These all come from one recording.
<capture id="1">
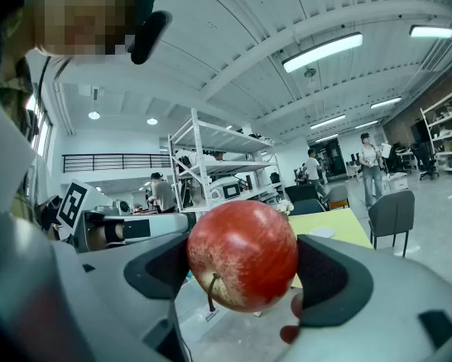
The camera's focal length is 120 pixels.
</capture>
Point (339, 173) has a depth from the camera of 4.40 metres.
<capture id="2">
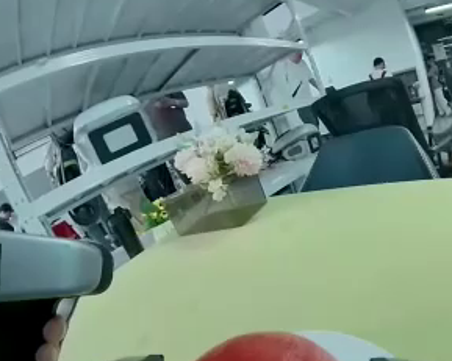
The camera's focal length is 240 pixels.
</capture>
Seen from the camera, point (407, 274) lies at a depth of 0.16 metres.
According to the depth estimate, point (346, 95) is 0.95 metres from the camera.
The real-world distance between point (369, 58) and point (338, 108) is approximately 4.72 metres.
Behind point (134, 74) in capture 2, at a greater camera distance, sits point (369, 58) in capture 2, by 3.14 metres.
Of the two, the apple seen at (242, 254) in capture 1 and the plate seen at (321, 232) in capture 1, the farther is the plate.
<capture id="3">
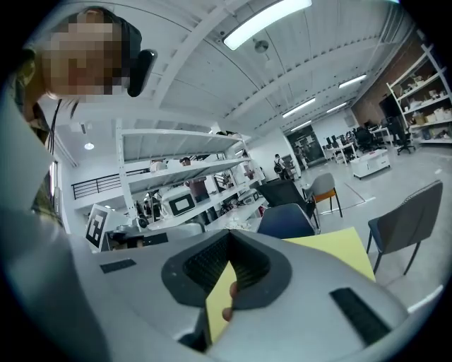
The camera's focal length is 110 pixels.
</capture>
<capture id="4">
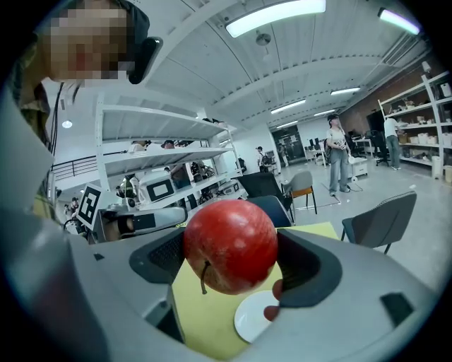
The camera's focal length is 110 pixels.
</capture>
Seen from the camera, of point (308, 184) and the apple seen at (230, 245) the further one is point (308, 184).
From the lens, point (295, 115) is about 4.23 metres away.
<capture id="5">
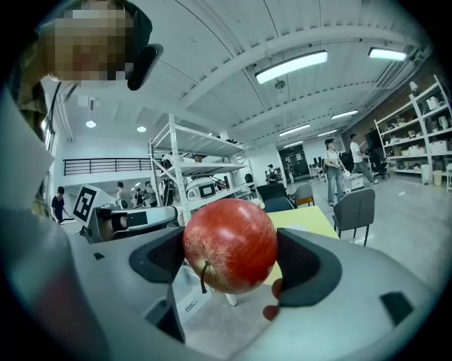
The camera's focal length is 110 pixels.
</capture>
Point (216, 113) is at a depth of 2.55 metres.
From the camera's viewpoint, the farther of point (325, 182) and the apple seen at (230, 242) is point (325, 182).
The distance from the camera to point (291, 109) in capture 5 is 2.54 metres.
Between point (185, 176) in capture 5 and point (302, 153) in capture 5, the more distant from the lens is point (302, 153) in capture 5.
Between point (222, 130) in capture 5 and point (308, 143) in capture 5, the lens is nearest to point (222, 130) in capture 5.
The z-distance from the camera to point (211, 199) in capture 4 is 1.97 metres.
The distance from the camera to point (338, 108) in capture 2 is 1.03 metres.
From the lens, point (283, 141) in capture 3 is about 4.57 metres away.
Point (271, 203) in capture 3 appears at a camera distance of 1.34 metres.
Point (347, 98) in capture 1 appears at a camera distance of 2.22 metres.
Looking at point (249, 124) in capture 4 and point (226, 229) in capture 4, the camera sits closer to point (226, 229) in capture 4.
